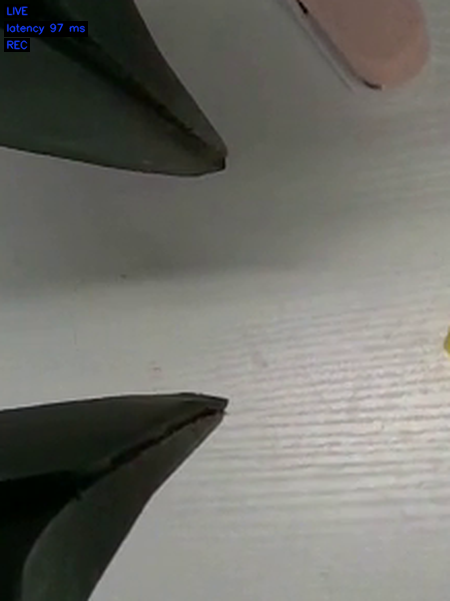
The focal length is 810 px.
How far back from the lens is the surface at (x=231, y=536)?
Roughly 260 mm
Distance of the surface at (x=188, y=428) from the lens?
Roughly 125 mm
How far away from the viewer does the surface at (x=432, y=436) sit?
Roughly 245 mm
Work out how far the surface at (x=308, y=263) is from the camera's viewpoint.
Roughly 251 mm
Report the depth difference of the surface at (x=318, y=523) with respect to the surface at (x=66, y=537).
Roughly 173 mm
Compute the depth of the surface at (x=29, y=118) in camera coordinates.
Roughly 112 mm
